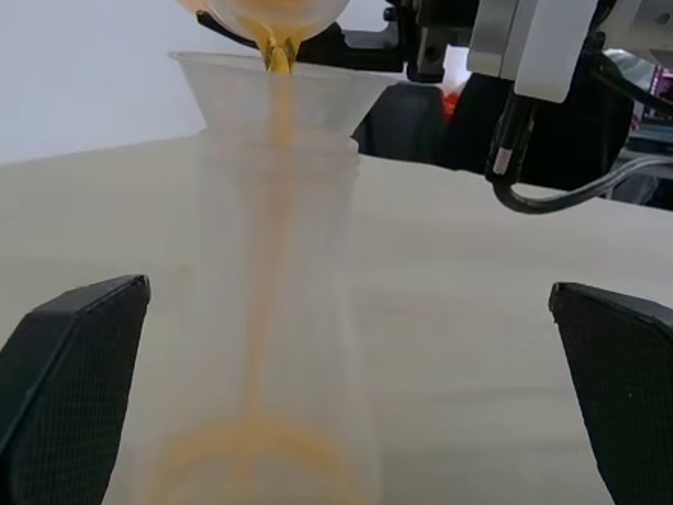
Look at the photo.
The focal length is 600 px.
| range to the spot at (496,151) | 20 cm |
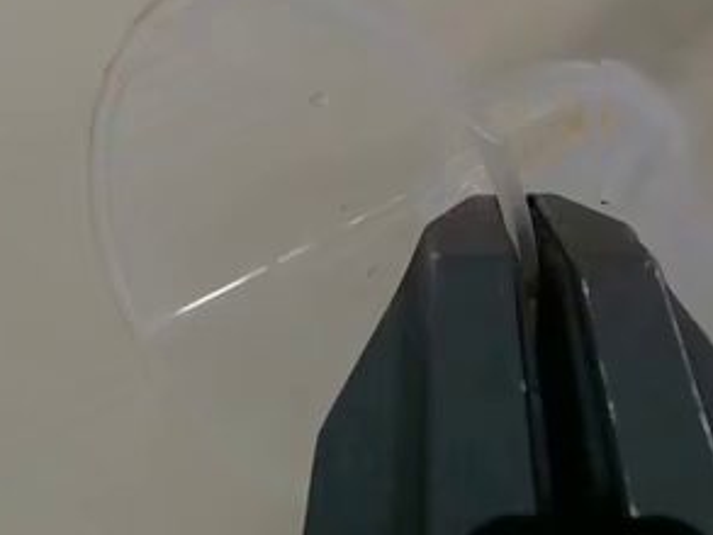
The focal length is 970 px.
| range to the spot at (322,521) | 6 cm |
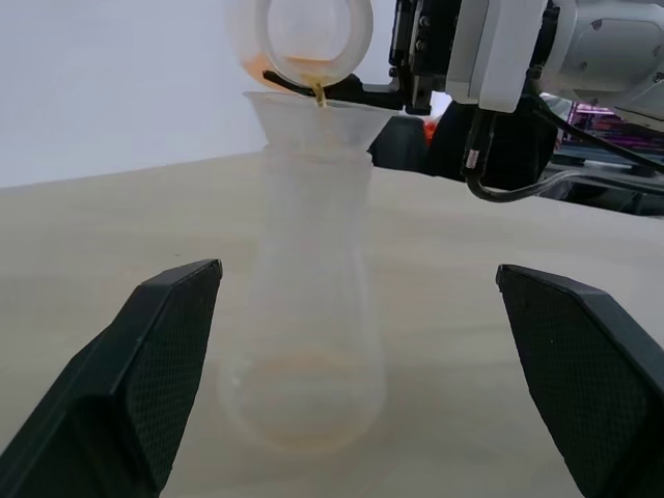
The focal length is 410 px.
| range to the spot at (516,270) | 10 cm |
